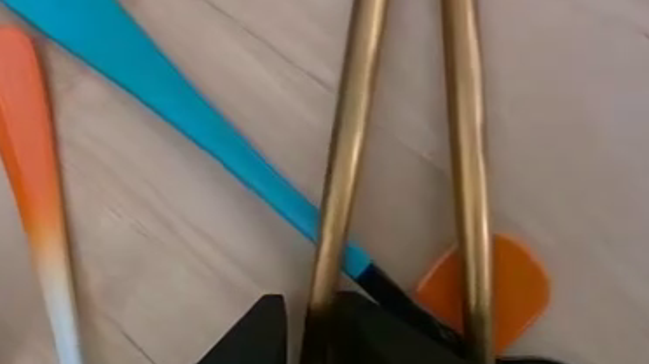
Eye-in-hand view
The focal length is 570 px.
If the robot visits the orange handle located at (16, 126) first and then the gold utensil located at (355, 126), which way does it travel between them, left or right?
Right

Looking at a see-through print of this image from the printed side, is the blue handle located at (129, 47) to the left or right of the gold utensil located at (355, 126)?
Left

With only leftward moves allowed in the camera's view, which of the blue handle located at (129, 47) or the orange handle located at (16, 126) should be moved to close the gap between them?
The blue handle

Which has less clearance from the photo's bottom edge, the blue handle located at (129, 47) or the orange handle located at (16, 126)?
The orange handle

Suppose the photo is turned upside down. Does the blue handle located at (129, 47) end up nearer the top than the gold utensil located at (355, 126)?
No

